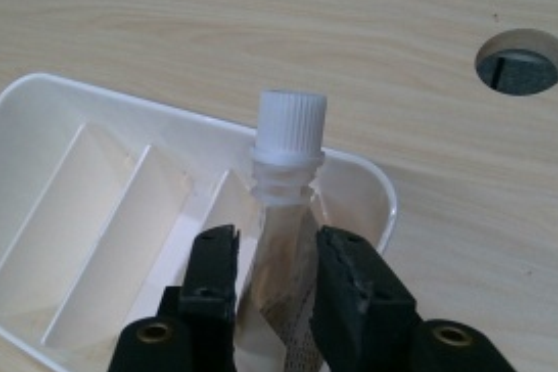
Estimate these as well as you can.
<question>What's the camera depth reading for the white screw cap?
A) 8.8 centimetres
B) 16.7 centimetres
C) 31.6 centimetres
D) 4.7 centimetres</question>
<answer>A) 8.8 centimetres</answer>
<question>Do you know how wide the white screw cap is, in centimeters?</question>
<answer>1.3 centimetres</answer>
